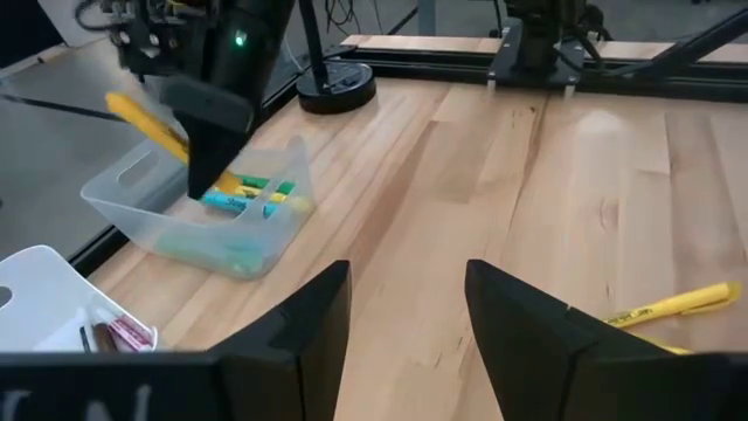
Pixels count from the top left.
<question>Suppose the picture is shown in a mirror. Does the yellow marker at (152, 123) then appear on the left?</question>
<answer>no</answer>
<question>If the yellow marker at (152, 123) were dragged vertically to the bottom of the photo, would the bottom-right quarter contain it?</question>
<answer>no</answer>
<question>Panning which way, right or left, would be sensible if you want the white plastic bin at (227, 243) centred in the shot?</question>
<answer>left</answer>
